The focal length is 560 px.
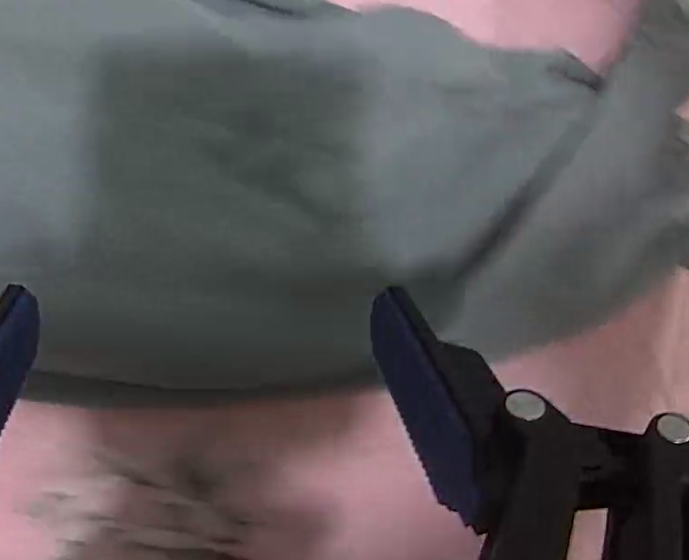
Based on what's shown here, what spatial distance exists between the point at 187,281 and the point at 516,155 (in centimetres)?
16.0

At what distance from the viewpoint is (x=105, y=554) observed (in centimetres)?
16.1

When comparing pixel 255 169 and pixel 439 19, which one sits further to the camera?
pixel 439 19

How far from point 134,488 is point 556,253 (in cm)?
19.9

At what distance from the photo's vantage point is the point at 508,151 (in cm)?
25.0

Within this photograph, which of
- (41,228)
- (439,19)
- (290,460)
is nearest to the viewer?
(41,228)

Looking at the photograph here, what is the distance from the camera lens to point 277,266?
19.8cm

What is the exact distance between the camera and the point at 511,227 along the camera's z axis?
0.243 meters

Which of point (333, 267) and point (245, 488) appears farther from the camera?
point (333, 267)

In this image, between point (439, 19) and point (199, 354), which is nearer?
point (199, 354)

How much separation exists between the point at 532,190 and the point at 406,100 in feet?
0.242

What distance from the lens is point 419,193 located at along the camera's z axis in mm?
227

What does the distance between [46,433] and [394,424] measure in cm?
12.2

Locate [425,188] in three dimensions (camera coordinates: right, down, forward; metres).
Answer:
(0.034, -0.036, 0.228)

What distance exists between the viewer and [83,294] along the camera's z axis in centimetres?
17.0

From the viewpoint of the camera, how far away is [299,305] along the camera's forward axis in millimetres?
200

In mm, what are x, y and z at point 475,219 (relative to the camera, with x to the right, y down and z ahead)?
(56, -23, 236)

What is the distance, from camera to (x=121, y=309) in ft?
0.574

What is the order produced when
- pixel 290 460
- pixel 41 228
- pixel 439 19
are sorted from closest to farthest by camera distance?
pixel 41 228
pixel 290 460
pixel 439 19

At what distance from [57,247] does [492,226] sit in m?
0.173

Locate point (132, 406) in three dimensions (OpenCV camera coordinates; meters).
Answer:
(-0.067, 0.044, 0.173)

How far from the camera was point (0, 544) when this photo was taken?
0.148 m

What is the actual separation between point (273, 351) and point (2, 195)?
107 millimetres
